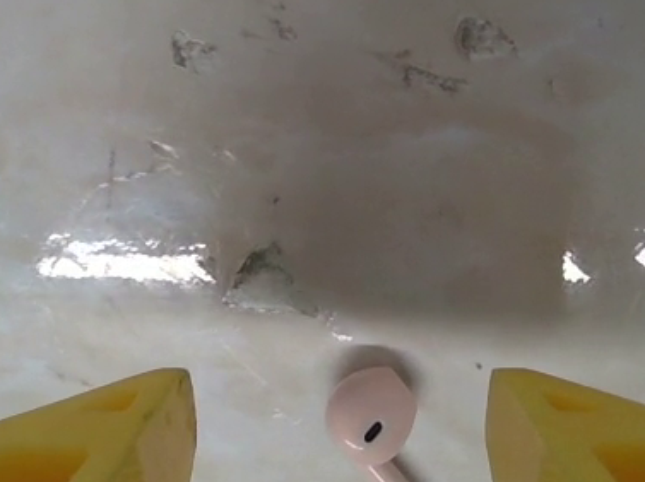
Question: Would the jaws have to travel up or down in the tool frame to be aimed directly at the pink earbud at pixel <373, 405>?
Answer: down

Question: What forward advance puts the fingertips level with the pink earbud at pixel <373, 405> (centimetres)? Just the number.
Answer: 2.1

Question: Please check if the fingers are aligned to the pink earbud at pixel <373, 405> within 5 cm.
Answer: yep

